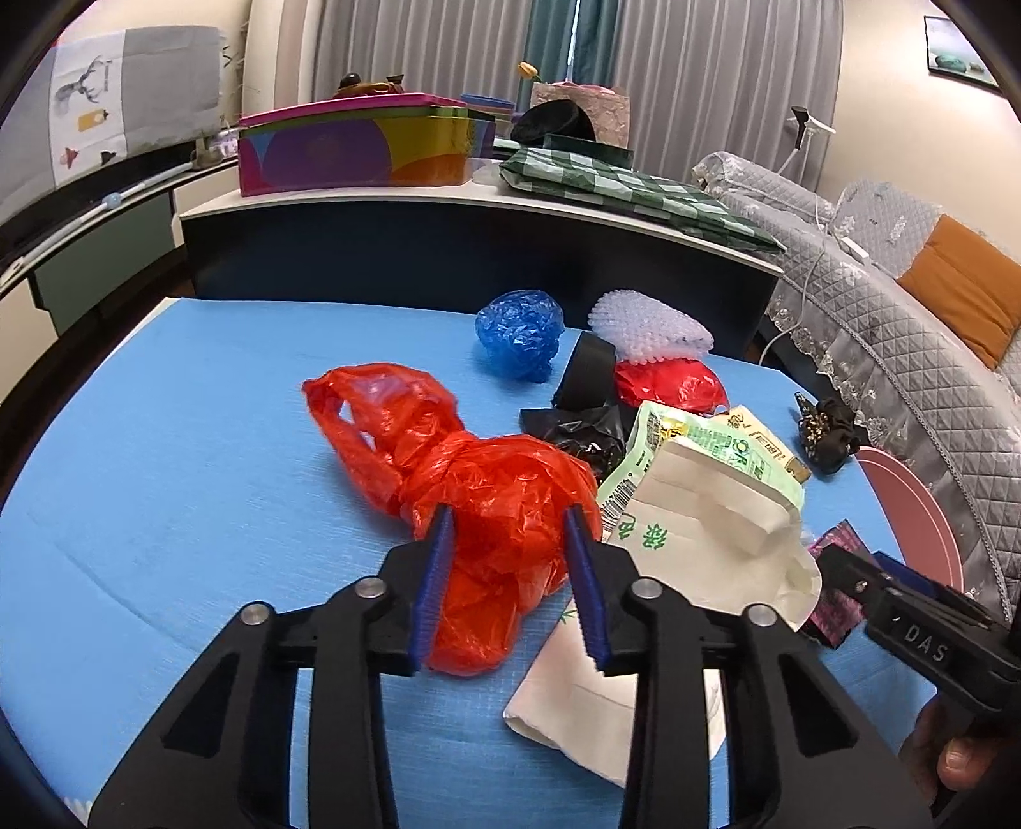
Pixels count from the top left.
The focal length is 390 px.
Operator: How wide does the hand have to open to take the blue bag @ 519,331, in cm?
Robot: Around 5.9 centimeters.
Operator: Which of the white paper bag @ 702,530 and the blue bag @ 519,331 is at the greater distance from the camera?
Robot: The blue bag.
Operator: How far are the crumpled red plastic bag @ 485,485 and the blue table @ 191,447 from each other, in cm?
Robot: Around 20.0 centimeters.
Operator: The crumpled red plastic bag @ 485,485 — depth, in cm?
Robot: Around 12.4 centimeters.
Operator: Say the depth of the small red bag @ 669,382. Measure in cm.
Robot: Around 23.1 centimeters.
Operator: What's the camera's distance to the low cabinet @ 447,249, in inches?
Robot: Around 11.4 inches.
